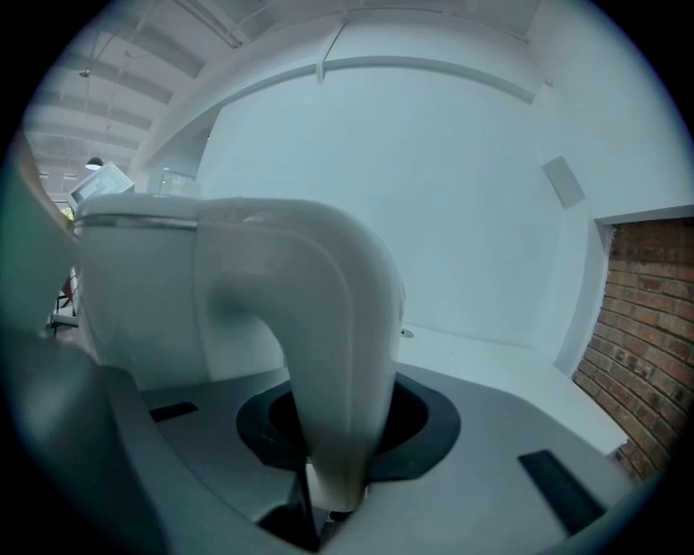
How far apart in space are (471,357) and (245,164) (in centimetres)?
142.4

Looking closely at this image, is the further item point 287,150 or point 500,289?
point 287,150

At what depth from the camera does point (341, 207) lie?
657 millimetres

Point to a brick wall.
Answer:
(640,326)

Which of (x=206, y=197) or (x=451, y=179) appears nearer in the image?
(x=451, y=179)

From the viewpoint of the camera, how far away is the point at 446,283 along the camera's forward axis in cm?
59.4

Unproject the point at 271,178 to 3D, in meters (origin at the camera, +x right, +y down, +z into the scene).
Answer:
(-0.406, -0.516, 0.717)

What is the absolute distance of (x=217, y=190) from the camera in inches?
32.44

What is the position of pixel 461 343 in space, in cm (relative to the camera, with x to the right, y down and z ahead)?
(43.3, 25.3, 54.8)

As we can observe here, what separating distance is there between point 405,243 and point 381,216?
14.4 centimetres

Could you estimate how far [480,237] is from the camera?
0.54m

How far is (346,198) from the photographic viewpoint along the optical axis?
0.65 metres

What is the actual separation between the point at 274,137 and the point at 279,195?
14.81 inches

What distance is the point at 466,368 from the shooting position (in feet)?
1.31

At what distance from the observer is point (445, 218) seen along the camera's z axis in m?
0.56

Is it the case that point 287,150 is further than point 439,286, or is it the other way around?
point 287,150

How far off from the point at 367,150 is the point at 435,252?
1.701ft

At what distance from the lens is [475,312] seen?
22.57 inches
